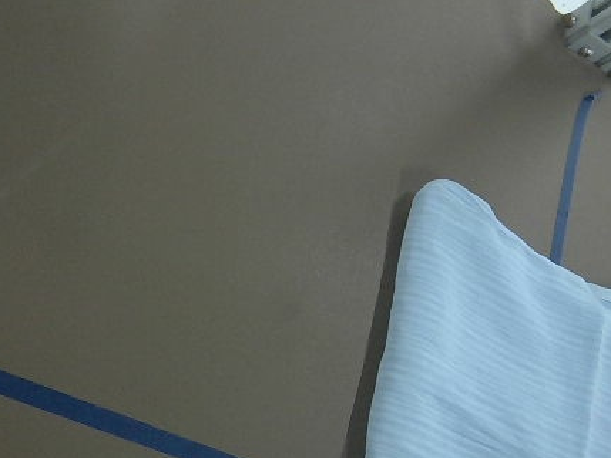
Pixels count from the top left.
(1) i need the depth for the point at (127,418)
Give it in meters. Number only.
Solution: 0.310
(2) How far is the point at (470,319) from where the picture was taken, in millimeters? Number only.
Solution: 413
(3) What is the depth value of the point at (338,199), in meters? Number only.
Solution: 0.399
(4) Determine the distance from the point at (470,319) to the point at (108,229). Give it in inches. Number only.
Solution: 8.8
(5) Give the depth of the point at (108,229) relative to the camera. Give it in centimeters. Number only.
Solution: 33.1
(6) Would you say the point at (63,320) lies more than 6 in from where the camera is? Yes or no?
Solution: Yes
